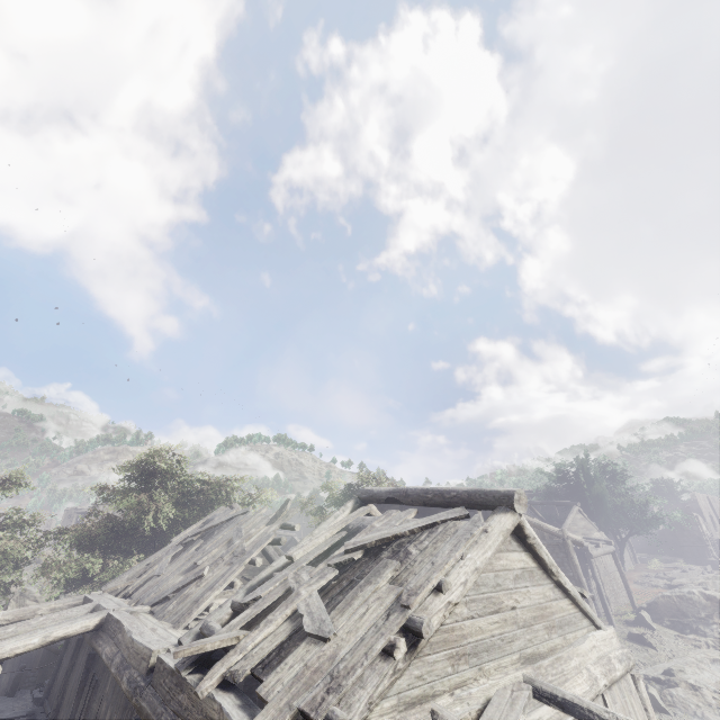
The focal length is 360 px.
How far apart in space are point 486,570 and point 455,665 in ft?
4.86

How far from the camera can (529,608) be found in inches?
263

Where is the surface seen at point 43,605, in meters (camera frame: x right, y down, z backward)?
(-10.52, 8.17, -11.96)

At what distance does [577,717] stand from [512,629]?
125 cm

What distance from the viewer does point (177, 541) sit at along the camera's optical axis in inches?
593

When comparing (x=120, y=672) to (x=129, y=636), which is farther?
(x=129, y=636)

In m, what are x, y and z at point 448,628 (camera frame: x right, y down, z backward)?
(1.29, 3.90, -5.24)

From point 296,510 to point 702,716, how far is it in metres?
21.0

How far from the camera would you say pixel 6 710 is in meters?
11.5

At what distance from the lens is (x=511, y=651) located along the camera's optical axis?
19.8 ft

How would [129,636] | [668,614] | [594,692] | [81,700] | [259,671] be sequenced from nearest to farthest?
[259,671] → [594,692] → [129,636] → [81,700] → [668,614]

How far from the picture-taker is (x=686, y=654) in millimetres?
22203

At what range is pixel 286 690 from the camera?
167 inches

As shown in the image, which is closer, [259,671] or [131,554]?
[259,671]

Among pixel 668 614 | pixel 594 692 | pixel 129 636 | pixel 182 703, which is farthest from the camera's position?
pixel 668 614

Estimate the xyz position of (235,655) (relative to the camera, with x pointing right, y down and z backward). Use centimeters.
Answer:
(-180, 427, -520)

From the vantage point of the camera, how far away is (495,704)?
4.90m

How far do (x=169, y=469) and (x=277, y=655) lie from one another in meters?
18.2

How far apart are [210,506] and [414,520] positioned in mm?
17736

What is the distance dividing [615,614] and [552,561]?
3131 centimetres

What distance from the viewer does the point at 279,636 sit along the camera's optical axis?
532cm

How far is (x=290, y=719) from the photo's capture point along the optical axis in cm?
393
